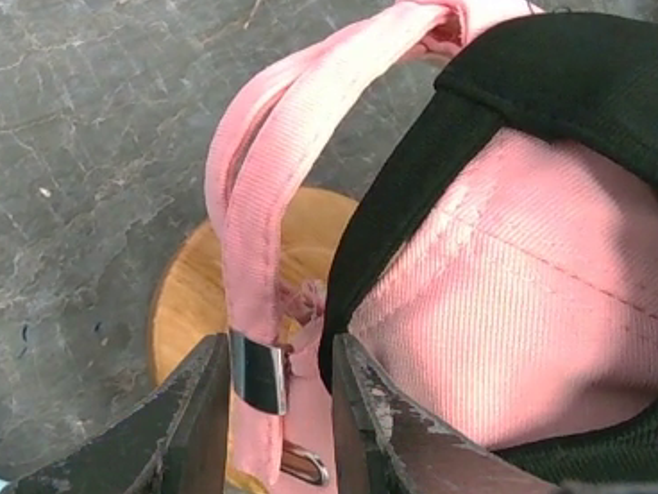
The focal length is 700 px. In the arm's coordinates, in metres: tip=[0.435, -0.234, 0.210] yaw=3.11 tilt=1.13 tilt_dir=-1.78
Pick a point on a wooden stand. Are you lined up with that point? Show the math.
Wooden stand: pixel (188, 310)
Spot straight below the gripper: (264, 350)
Offset right in the picture ~ 0.022 m (measured in the arm's xy plane; from this camera angle, the point appears left of the landing spot)
Offset up in the picture ~ 0.034 m
Picture right, in the arm's axes = (cos(yaw), sin(yaw)) = (cos(3.11), sin(3.11)) = (-1.000, 0.032)
Picture up, in the arm's axes = (-sin(yaw), cos(yaw)) = (-0.032, -1.000)
Move = offset right * picture right + offset up * picture up = 0.022 * (-1.000, 0.032) + 0.034 * (-0.032, -1.000) = (-0.023, -0.033) m
Target = tip + move = (0.435, -0.234) + (-0.023, -0.033) = (0.412, -0.267) m
Length of the move = sqrt((-0.023)**2 + (-0.033)**2) = 0.040 m
Lined up (within 0.02 m)? 0.040 >= 0.02, so no
